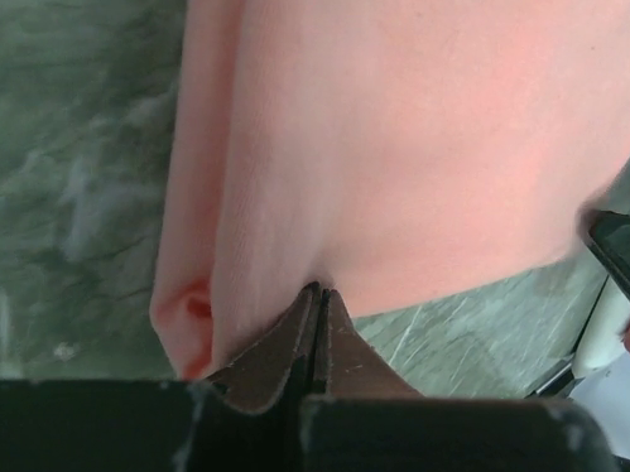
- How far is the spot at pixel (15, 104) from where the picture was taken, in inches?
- Depth: 3.3 in.
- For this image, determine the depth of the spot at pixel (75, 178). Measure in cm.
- About 9.5 cm.
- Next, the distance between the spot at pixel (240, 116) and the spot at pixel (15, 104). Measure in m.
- Looks like 0.039 m.
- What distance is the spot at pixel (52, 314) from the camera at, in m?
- Close to 0.106 m.
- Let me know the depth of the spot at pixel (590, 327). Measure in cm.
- The camera is 42.8 cm from the spot at pixel (590, 327).
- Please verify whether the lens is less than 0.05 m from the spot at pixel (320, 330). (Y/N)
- N
